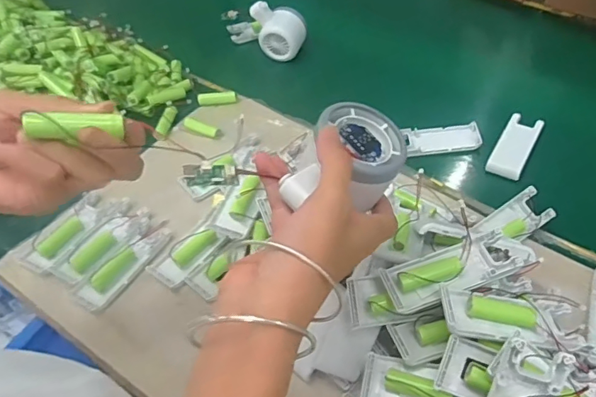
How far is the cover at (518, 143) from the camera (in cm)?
59.2
